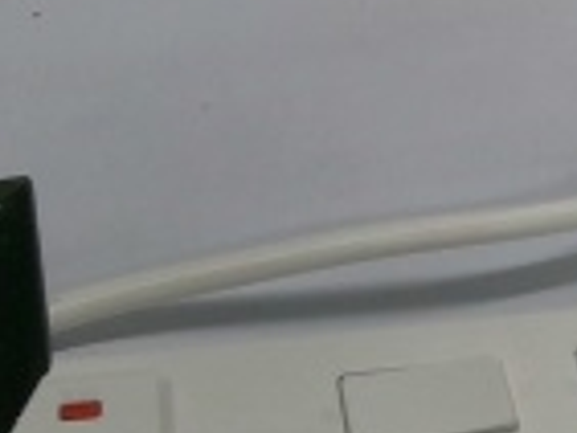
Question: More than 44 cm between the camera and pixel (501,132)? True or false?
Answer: false

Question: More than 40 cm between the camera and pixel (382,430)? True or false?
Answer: false

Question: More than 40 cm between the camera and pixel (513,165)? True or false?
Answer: false

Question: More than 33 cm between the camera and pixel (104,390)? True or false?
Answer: false

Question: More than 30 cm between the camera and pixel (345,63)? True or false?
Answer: false

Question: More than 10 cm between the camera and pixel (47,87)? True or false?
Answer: true

